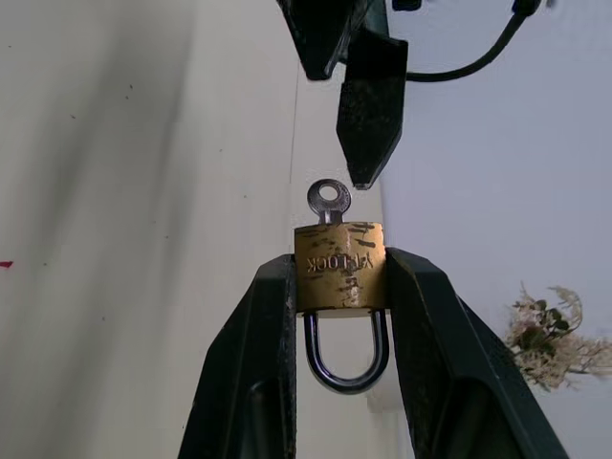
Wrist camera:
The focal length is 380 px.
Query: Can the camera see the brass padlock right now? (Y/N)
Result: Y
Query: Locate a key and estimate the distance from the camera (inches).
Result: (327,202), 4.2in
